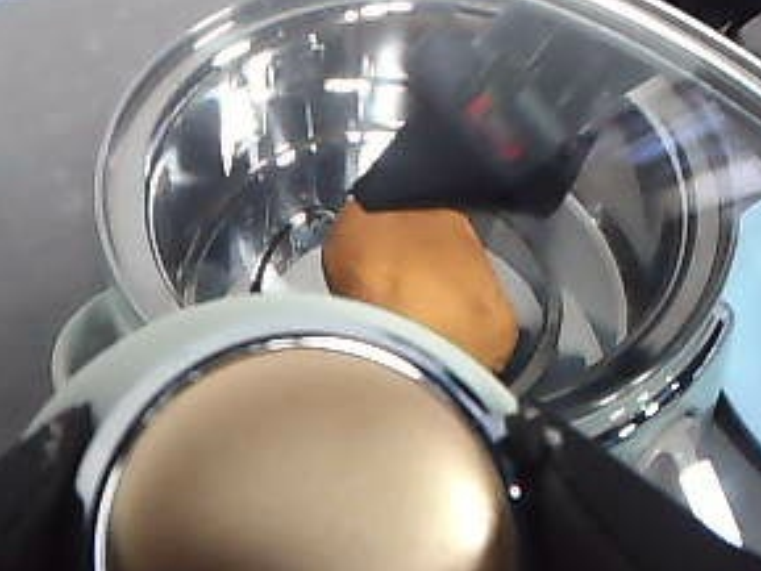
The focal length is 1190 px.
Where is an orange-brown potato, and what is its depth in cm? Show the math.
Position in the image: (419, 264)
Edges: (335, 222), (512, 309)
Span in the image = √((512 - 335)² + (309 - 222)²) = 197 px
Real span ≈ 8.0 cm
Distance = focal length · real span / span in the image = 1190 · 8.0 / 197 = 48.3 cm
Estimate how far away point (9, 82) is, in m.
0.667
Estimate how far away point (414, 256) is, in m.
0.473
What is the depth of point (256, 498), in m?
0.103
